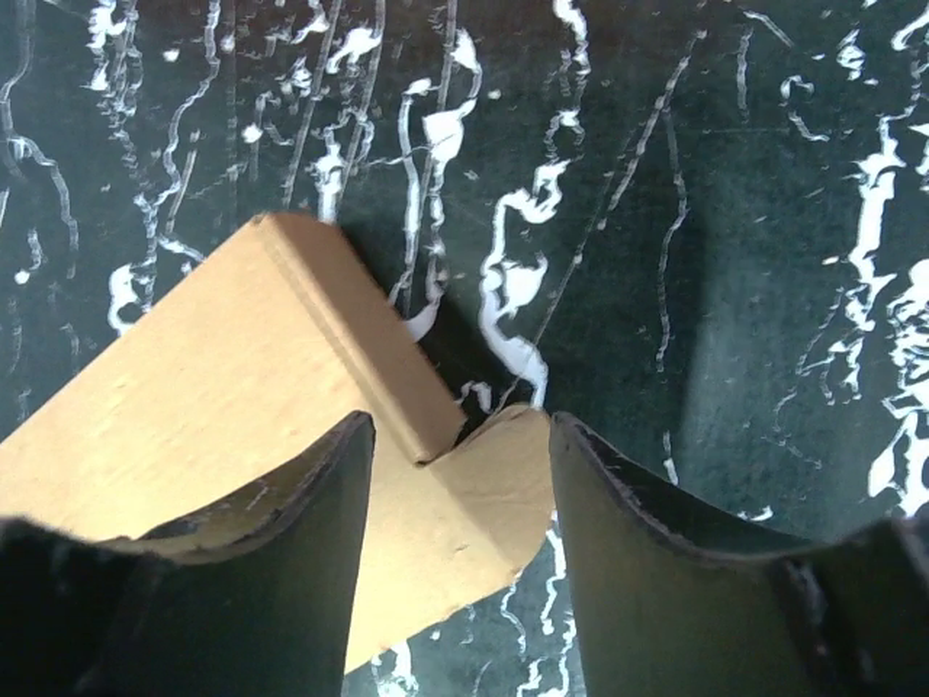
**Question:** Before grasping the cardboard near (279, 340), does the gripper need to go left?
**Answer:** Yes

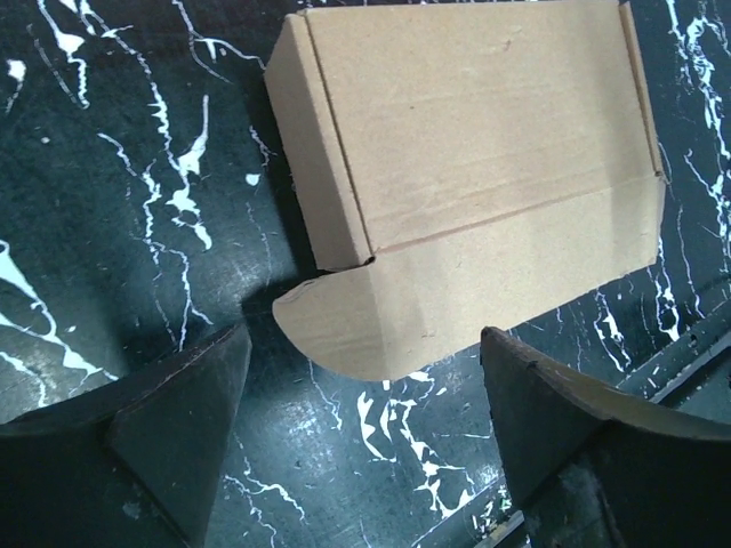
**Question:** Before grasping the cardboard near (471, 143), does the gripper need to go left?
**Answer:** No

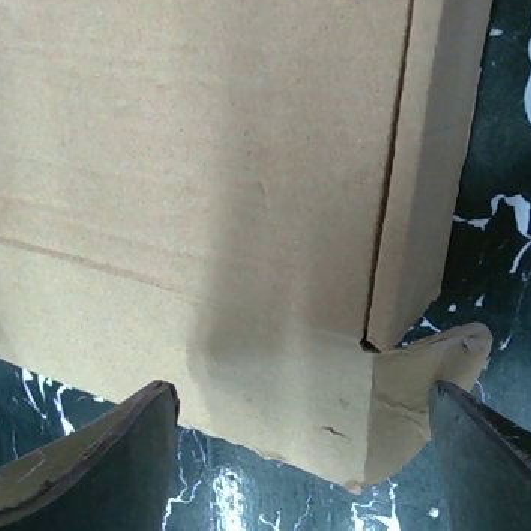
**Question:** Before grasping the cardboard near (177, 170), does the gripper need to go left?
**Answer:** Yes

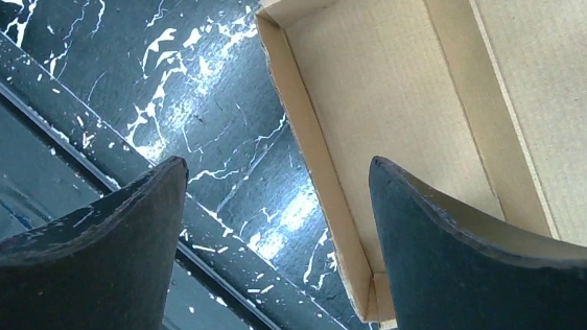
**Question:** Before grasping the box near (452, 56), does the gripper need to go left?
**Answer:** No

